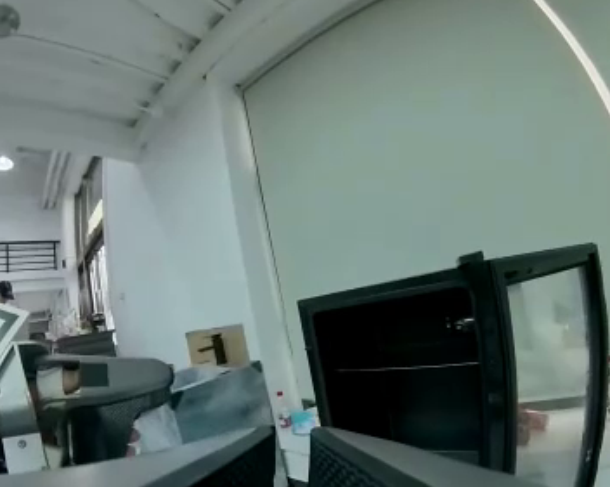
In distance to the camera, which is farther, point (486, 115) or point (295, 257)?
point (295, 257)

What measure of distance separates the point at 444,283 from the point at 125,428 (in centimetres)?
44.6

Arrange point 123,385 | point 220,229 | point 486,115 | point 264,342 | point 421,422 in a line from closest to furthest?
point 123,385 → point 421,422 → point 486,115 → point 264,342 → point 220,229

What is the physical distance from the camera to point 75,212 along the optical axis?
15.474 ft

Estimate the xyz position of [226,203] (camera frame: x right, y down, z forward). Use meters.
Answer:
(-0.415, -0.219, 1.383)

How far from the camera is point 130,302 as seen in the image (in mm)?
2073

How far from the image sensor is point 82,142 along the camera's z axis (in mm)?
1725

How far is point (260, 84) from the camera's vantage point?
1613mm

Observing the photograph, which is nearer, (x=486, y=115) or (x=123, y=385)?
(x=123, y=385)

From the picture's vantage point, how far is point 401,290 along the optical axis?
43.1 centimetres

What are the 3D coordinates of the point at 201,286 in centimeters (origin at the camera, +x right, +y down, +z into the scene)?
(-60.6, 23.9, 145.9)

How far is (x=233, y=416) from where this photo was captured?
35.90 inches

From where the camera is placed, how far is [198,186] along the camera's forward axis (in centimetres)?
154.2

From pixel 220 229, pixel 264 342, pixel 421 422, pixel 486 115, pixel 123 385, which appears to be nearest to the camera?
pixel 123 385

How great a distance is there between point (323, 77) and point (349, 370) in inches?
56.26

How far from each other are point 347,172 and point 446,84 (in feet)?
1.90

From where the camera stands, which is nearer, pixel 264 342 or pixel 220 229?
pixel 264 342

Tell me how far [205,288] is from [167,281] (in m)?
0.47

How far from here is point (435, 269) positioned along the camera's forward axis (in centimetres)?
96.8

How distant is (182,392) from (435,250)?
110.7 centimetres

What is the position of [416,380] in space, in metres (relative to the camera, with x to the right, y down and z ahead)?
(0.333, 0.387, 0.658)

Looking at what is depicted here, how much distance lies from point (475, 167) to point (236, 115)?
1.35 m

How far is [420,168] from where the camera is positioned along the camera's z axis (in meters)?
1.04
